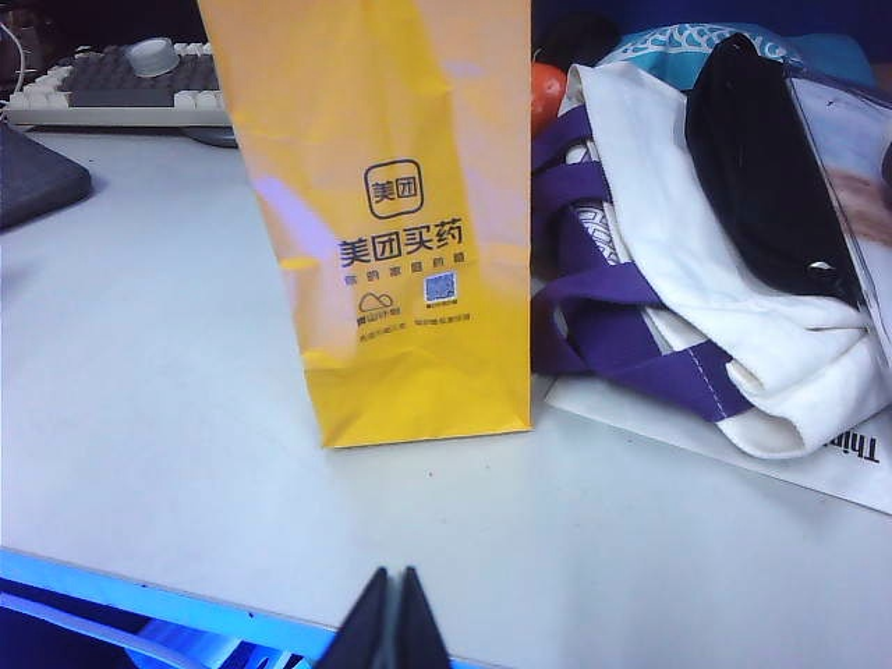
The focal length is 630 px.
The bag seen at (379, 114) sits 0.149 metres from the gripper's fingertips.
